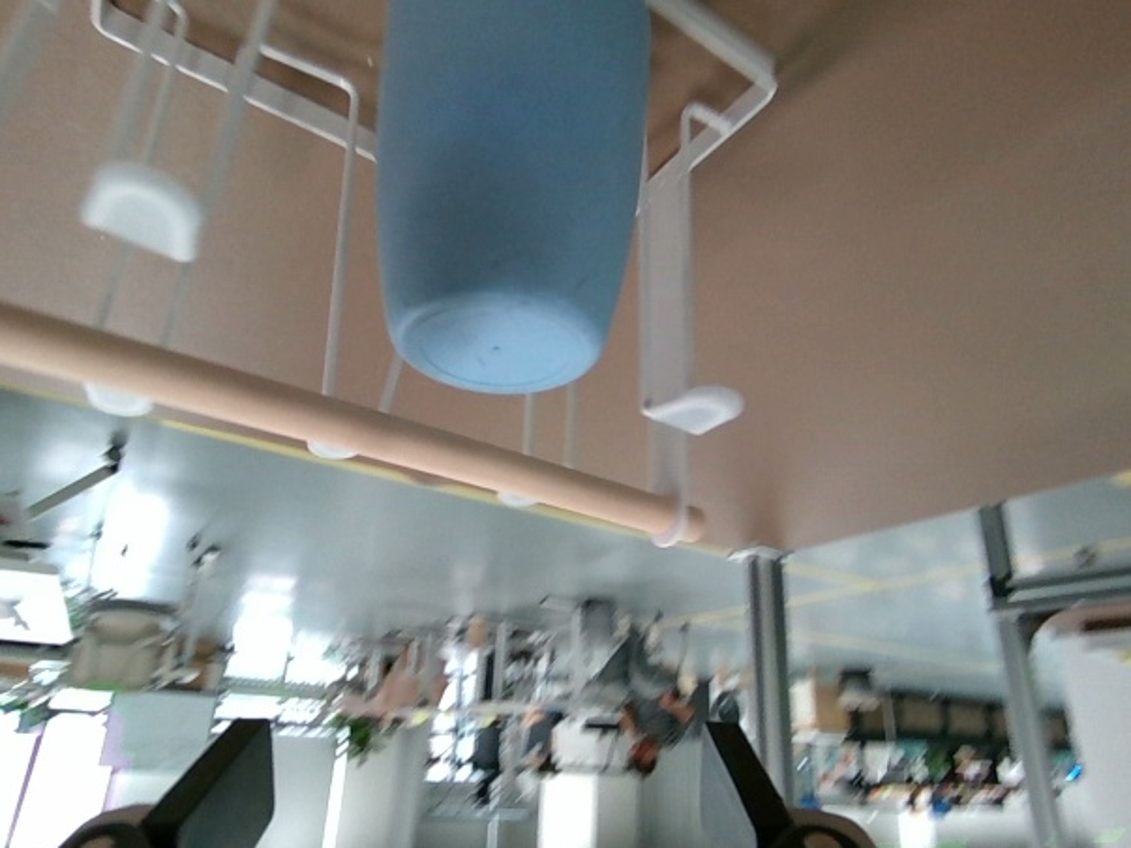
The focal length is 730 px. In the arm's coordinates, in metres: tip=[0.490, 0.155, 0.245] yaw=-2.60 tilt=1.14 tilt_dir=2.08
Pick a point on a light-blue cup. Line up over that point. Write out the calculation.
Light-blue cup: pixel (514, 190)
Where the gripper would land: (515, 371)
Error right in the image: about -0.002 m
Error up in the image: about 0.030 m
Image right, in the arm's axes = (cos(yaw), sin(yaw)) = (cos(-2.60), sin(-2.60)) = (-0.857, -0.516)
Image up, in the arm's axes = (-sin(yaw), cos(yaw)) = (0.516, -0.857)
Move = error right * image right + error up * image up = -0.002 * (-0.857, -0.516) + 0.030 * (0.516, -0.857) = (0.017, -0.025) m
New position = tip + move = (0.490, 0.155) + (0.017, -0.025) = (0.507, 0.130) m
Distance to move = sqrt(0.017^2 + (-0.025)^2) = 0.030 m
Lined up before moving (within 0.02 m)? 0.030 >= 0.02, so no
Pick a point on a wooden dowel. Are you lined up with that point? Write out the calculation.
Wooden dowel: pixel (306, 404)
Where the gripper would land: (515, 371)
Error right in the image: about -0.055 m
Error up in the image: about -0.003 m
Image right, in the arm's axes = (cos(yaw), sin(yaw)) = (cos(-2.60), sin(-2.60)) = (-0.857, -0.516)
Image up, in the arm's axes = (-sin(yaw), cos(yaw)) = (0.516, -0.857)
Move = error right * image right + error up * image up = -0.055 * (-0.857, -0.516) + (-0.003) * (0.516, -0.857) = (0.046, 0.031) m
New position = tip + move = (0.490, 0.155) + (0.046, 0.031) = (0.536, 0.186) m
Distance to move = sqrt(0.046^2 + 0.031^2) = 0.055 m
Lined up (within 0.02 m)? 0.055 >= 0.02, so no
